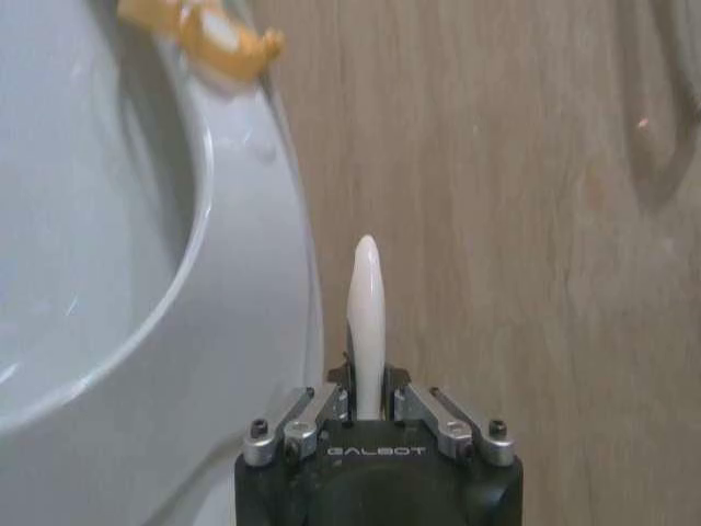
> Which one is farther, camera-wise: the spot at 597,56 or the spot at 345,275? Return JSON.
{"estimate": "spot at 345,275"}
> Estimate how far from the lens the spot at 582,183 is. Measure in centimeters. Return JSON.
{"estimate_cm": 38.7}
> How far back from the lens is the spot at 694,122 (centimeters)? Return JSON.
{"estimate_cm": 34.4}
